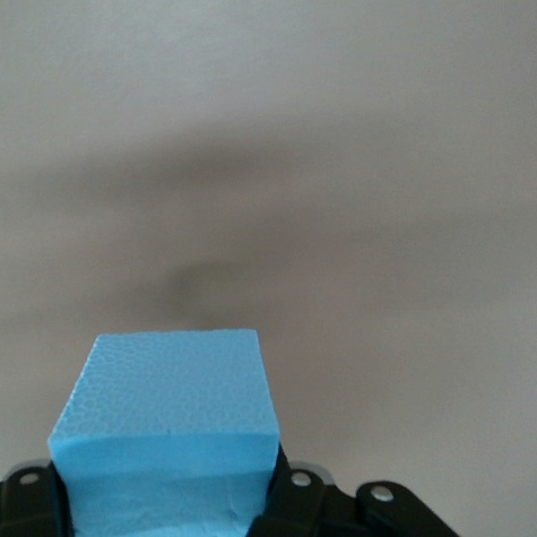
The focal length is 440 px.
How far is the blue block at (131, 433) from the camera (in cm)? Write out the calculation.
Real span ≈ 5.6 cm
Opposite edges: (52, 433), (278, 433)
Apparent span = 278 - 52 = 226 px
Distance = focal length × real span / apparent span = 440 × 5.6 / 226 = 10.9 cm
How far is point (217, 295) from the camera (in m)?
0.296
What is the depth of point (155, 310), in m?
0.301
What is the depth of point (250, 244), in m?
0.281
